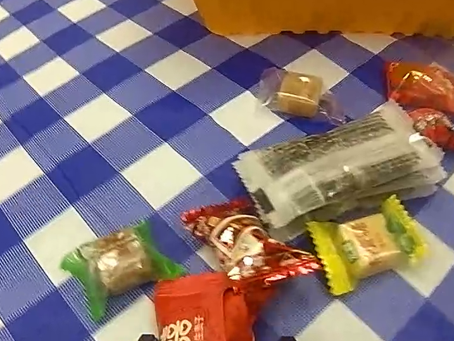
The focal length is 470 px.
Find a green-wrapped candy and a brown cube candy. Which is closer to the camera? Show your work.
Green-wrapped candy: at (119, 263), depth ≈ 18.2 cm
Brown cube candy: at (297, 90), depth ≈ 23.1 cm
Depths: 18.2 < 23.1
Closer: green-wrapped candy
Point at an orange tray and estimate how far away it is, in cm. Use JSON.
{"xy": [351, 0], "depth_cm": 24.5}
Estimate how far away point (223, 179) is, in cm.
21.6
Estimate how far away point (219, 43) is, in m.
0.271
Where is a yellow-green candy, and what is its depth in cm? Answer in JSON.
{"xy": [366, 244], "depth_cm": 18.4}
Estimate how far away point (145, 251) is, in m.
0.185
